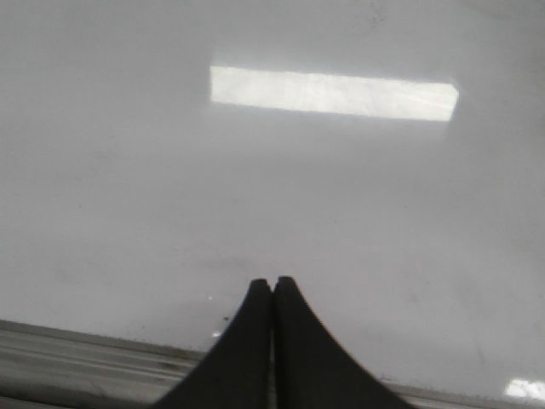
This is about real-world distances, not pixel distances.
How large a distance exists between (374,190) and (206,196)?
0.220 feet

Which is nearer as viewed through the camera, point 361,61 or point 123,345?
point 123,345

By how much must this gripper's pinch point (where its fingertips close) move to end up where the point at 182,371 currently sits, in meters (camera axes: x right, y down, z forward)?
(-0.032, 0.027, 0.024)

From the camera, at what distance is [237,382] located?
0.068 metres

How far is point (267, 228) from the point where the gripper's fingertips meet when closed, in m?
0.050

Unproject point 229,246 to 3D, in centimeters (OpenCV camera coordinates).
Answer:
(-1.8, 2.0, 16.2)

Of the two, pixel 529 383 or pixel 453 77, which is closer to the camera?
pixel 529 383

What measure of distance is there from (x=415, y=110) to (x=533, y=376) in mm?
109

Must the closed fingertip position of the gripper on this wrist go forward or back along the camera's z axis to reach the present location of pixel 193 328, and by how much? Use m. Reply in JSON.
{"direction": "forward", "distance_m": 0.035}

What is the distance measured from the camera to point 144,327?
151mm

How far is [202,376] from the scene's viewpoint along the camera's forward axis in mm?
70

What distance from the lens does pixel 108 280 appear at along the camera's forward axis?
0.512 feet

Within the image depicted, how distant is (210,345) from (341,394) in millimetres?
98

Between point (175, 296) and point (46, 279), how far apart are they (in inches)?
1.89

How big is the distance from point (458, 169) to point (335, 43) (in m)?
0.072

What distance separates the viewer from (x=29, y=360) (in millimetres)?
140

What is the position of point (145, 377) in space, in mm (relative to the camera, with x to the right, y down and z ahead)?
(-43, 60, 139)

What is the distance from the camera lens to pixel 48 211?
6.35 inches

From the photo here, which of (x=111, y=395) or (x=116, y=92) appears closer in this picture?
(x=111, y=395)

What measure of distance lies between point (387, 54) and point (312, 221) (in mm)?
78

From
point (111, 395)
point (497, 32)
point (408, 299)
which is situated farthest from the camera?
point (497, 32)

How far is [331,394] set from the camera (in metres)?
0.064

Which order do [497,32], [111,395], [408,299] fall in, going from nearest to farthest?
1. [111,395]
2. [408,299]
3. [497,32]

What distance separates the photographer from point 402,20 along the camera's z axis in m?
0.178

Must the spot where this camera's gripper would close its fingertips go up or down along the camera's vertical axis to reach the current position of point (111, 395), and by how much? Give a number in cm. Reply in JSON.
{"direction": "down", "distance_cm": 3.3}

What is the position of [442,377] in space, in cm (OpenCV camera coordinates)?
(6.0, 6.5, 15.2)

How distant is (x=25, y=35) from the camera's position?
17.2cm
